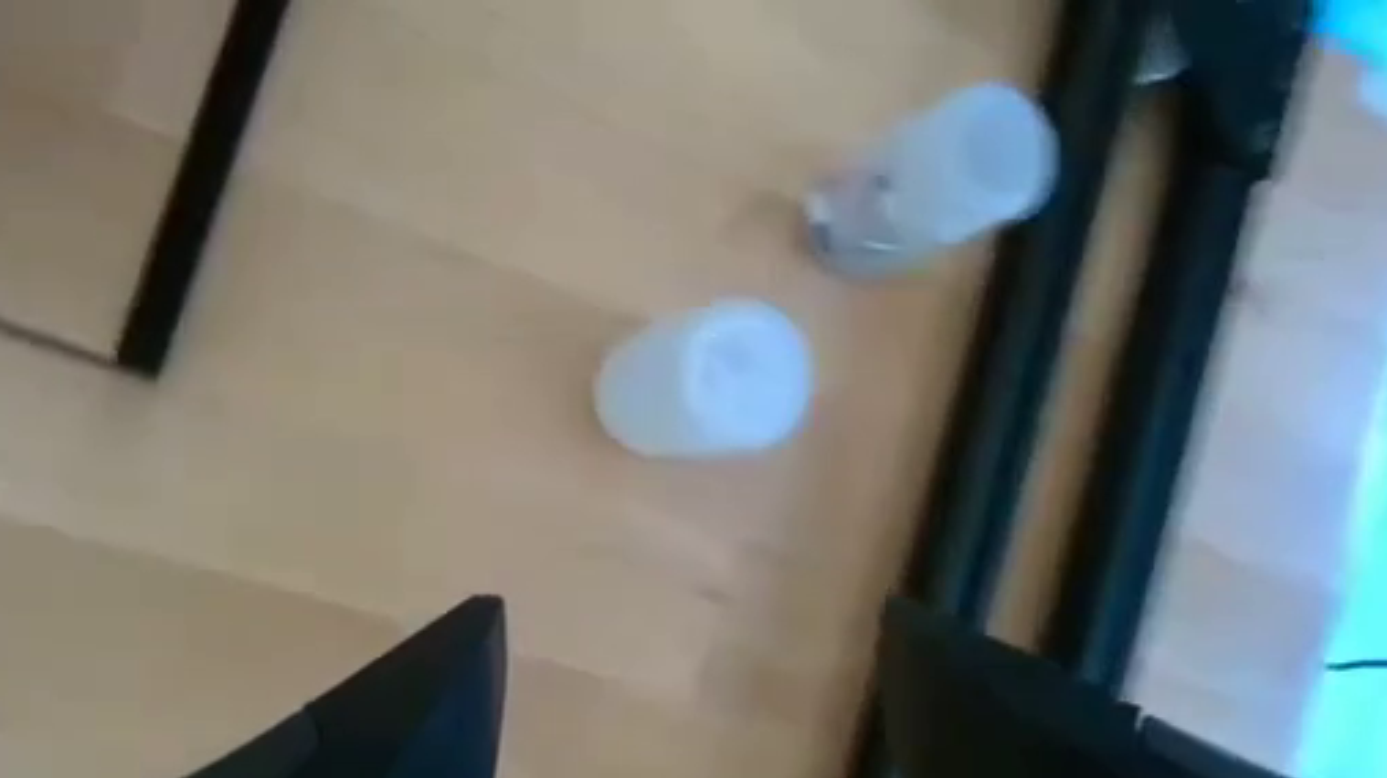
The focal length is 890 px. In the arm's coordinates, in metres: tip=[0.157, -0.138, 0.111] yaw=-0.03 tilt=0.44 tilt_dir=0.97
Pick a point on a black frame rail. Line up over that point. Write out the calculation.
Black frame rail: at (1234, 138)
Going straight down, the gripper lands at: (544, 557)
Offset right in the image ≈ 0.225 m
Offset up in the image ≈ 0.133 m
Image right, in the arm's axes = (cos(yaw), sin(yaw)) = (cos(-0.03), sin(-0.03)) = (1.000, -0.030)
Image up, in the arm's axes = (-sin(yaw), cos(yaw)) = (0.030, 1.000)
Move = offset right * image right + offset up * image up = 0.225 * (1.000, -0.030) + 0.133 * (0.030, 1.000) = (0.229, 0.126) m
New position = tip + move = (0.157, -0.138) + (0.229, 0.126) = (0.386, -0.012) m
Distance to move = sqrt(0.229^2 + 0.126^2) = 0.261 m
Lined up to begin with (within 0.02 m)? 0.261 >= 0.02, so no
